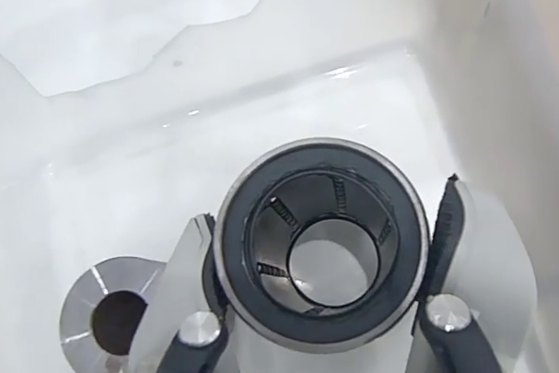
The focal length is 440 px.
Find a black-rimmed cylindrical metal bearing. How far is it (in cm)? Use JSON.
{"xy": [335, 260], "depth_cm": 17.2}
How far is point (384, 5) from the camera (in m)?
0.16
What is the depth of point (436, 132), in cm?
18.0
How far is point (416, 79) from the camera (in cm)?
18.3
